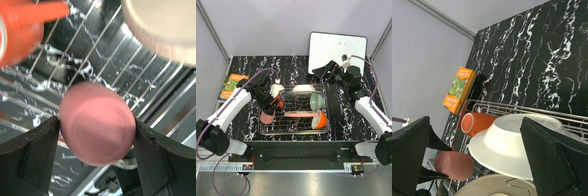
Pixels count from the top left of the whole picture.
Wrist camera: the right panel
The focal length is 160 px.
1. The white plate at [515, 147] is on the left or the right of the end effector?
right
